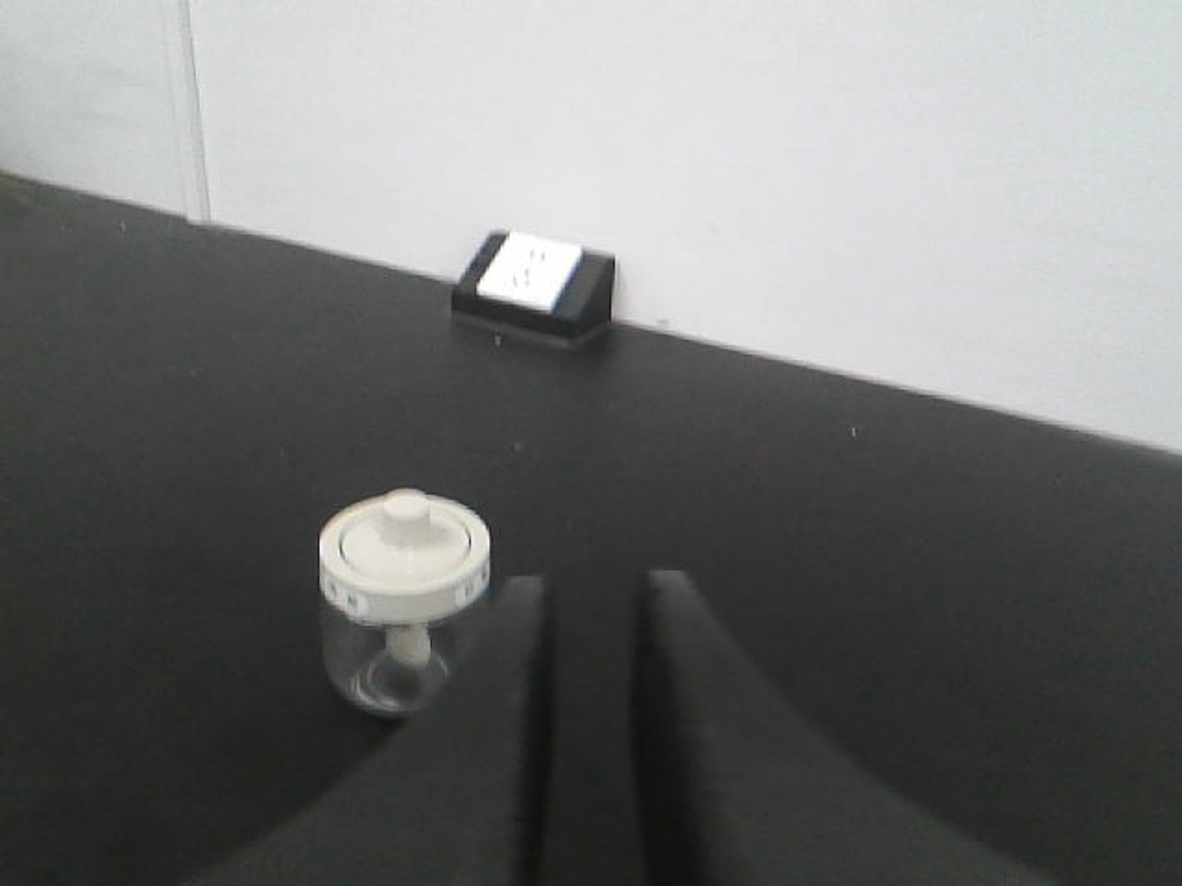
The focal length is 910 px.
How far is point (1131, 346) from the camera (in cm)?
76.5
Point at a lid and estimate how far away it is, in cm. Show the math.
Location: (403, 554)
Edge pixels: (320, 556), (488, 556)
Apparent size = 488 - 320 = 168 px
Real size ≈ 7.7 cm
Depth = focal length × real size / apparent size = 910 × 7.7 / 168 = 41.7 cm
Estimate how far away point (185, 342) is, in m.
0.824
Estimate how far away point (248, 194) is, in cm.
112.0
